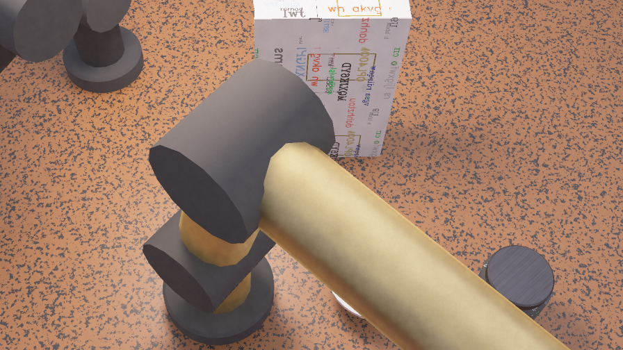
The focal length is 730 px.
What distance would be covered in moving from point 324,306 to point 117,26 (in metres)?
0.513

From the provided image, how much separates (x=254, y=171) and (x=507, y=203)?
1.960 ft

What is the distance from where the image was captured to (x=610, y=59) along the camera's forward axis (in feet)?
4.039

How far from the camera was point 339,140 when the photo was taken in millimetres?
1058

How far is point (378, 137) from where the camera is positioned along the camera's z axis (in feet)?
3.472

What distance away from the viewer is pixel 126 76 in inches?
44.25

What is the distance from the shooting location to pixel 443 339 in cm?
53.8

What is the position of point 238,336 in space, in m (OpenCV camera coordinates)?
(-0.092, 0.202, 0.916)

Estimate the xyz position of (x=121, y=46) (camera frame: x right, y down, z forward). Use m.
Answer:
(-0.291, -0.196, 1.122)

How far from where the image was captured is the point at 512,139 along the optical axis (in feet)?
3.707

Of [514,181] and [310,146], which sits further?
[514,181]

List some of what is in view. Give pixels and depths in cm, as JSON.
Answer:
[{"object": "box", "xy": [340, 60], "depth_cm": 91.1}]

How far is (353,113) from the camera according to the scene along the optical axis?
1005 mm

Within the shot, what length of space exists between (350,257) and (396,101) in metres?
0.636

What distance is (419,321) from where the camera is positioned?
21.38 inches

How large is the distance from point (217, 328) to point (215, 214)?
1.130ft

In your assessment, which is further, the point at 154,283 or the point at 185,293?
the point at 154,283

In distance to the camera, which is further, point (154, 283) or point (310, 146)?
point (154, 283)
